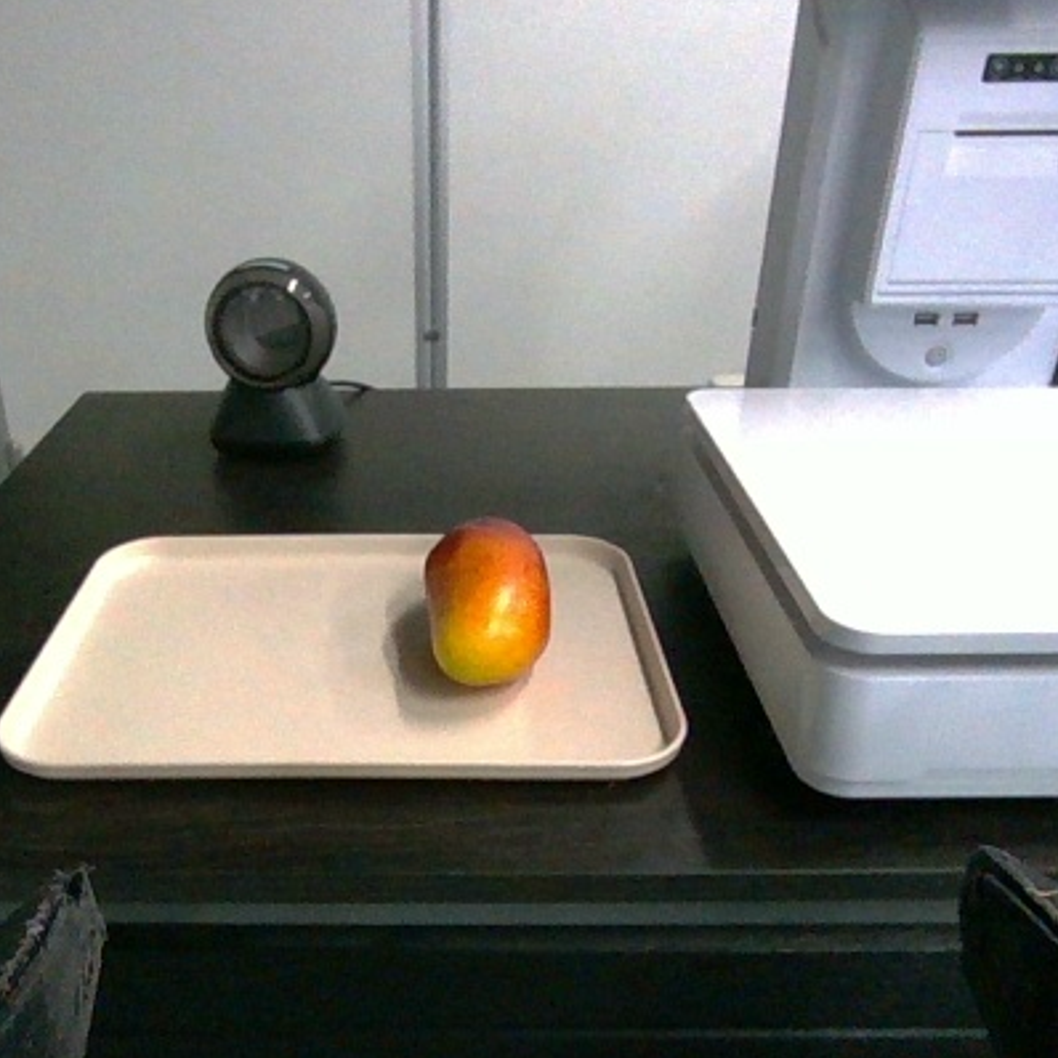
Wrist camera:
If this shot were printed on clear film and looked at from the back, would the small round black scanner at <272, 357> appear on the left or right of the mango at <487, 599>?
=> right
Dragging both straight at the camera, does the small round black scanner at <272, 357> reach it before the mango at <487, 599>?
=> no
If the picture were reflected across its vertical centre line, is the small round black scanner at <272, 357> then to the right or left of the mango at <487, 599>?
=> right
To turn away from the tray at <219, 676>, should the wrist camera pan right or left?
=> right
